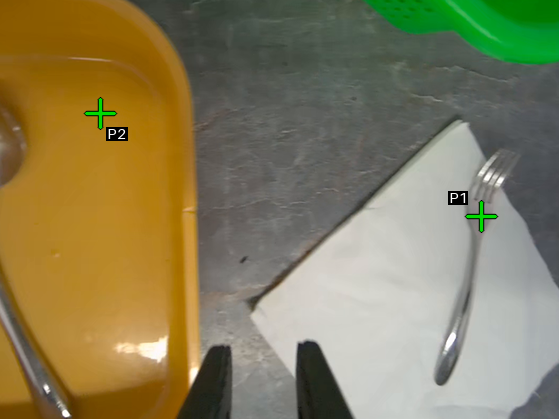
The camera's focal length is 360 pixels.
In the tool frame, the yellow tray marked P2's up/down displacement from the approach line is 17 mm up.
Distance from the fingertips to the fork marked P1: 235 mm.
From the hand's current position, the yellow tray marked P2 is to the left.
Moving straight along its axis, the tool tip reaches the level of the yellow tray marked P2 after 140 mm.
